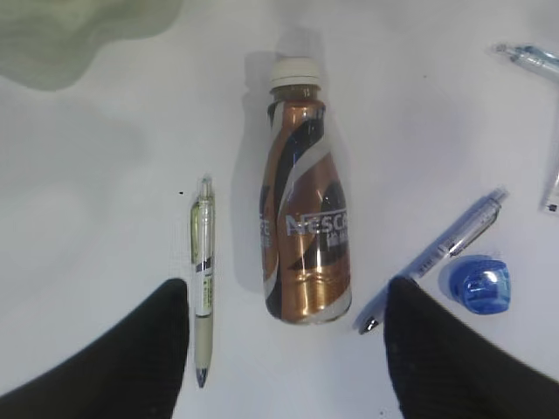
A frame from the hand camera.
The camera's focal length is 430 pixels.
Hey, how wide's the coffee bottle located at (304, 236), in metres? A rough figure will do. 0.05 metres
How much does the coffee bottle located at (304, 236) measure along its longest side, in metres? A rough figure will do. 0.16 metres
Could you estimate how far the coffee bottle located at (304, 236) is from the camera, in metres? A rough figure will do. 0.25 metres
